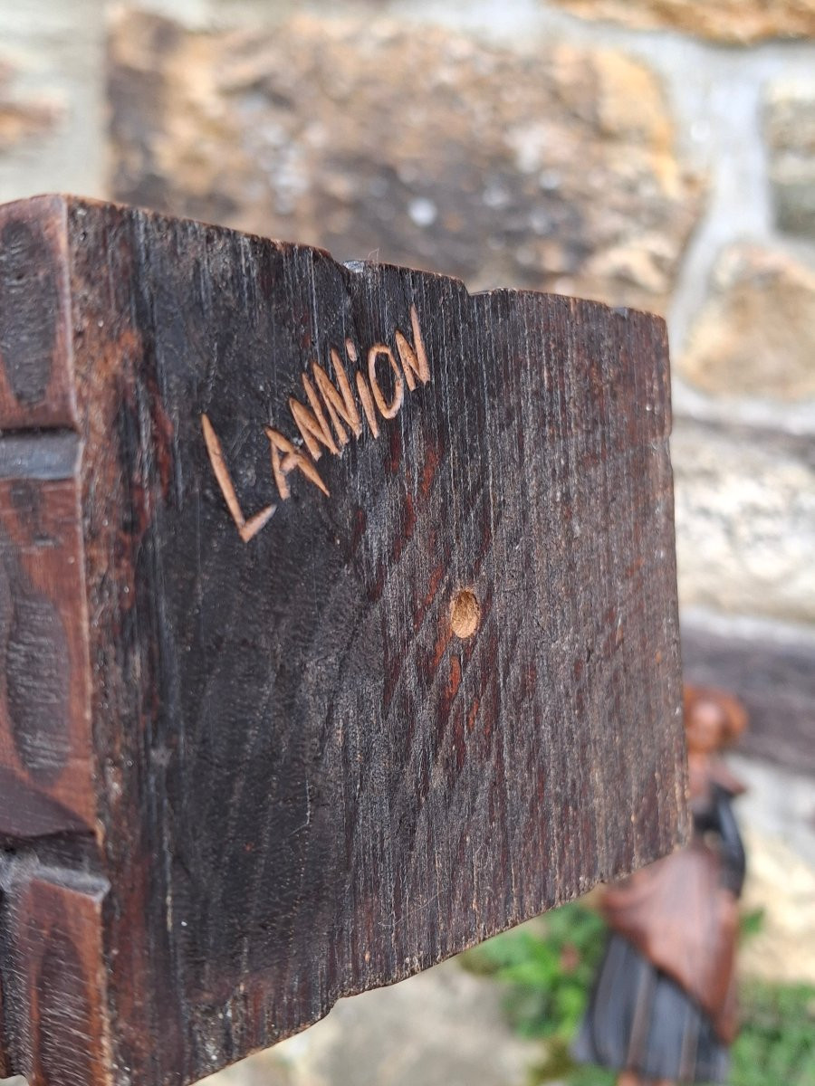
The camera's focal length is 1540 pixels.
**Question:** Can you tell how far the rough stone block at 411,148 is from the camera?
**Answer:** I'd say 82.0 cm.

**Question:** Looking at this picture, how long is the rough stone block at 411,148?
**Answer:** My estimate is 32.0 cm.

